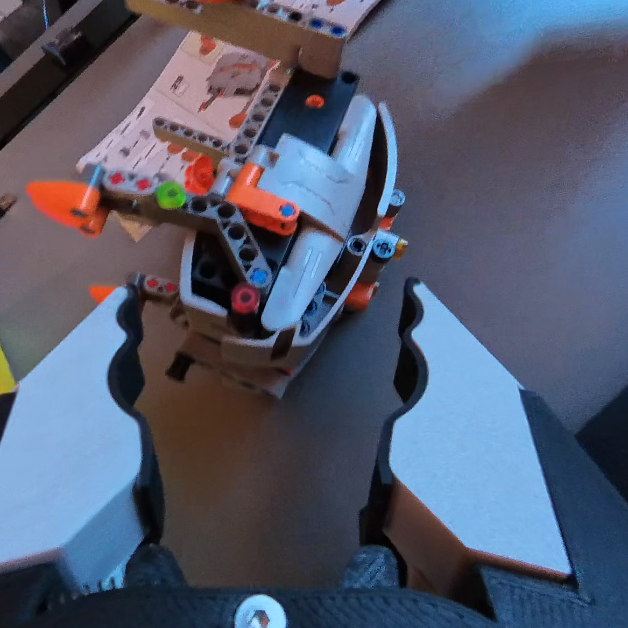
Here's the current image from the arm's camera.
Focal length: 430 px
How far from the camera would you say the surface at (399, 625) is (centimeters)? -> I'd say 5.0 cm.
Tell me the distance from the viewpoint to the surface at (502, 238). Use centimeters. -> Close to 18.7 cm.
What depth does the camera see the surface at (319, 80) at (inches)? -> Estimated at 6.1 in.
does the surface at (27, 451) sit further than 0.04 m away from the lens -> Yes
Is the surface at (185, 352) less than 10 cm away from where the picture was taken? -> No
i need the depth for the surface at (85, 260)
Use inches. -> That's 10.7 in.
